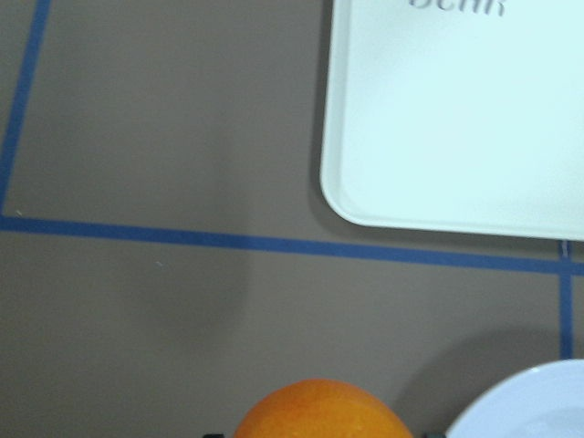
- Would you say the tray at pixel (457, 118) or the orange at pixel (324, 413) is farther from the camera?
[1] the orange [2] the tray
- [2] the tray
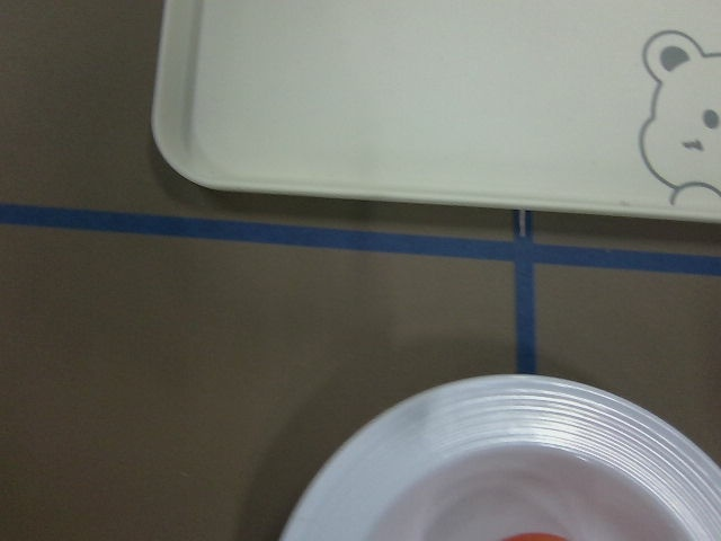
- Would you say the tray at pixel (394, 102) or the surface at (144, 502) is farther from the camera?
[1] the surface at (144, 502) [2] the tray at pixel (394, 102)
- [2] the tray at pixel (394, 102)
